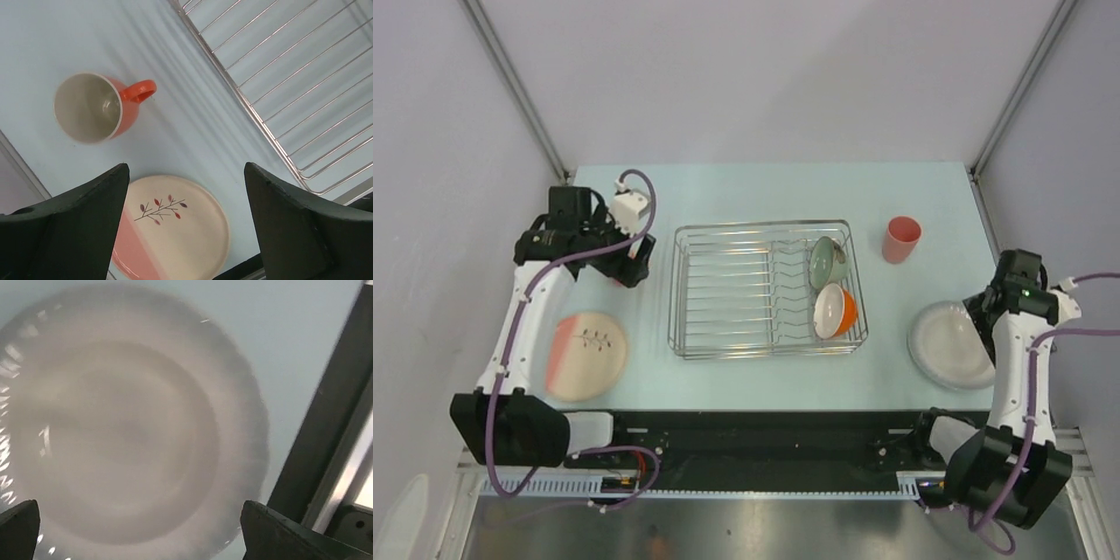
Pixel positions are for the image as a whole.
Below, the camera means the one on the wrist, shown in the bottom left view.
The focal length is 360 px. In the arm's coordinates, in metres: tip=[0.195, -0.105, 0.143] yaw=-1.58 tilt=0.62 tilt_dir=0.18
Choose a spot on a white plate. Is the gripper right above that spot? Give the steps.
White plate: pixel (117, 433)
Spot straight below the gripper: (159, 439)
Gap right in the picture: about -0.032 m
Gap up in the picture: about 0.004 m
Picture right, in the arm's axes = (cos(yaw), sin(yaw)) = (cos(-1.58), sin(-1.58)) = (-0.009, -1.000)
Picture up, in the arm's axes = (-sin(yaw), cos(yaw)) = (1.000, -0.009)
Move = gap right * picture right + gap up * picture up = -0.032 * (-0.009, -1.000) + 0.004 * (1.000, -0.009) = (0.004, 0.032) m
Target = tip + move = (0.195, -0.105) + (0.004, 0.032) = (0.199, -0.073) m
Distance to move = sqrt(0.004^2 + 0.032^2) = 0.032 m
Lined up (within 0.02 m)? 0.032 >= 0.02, so no
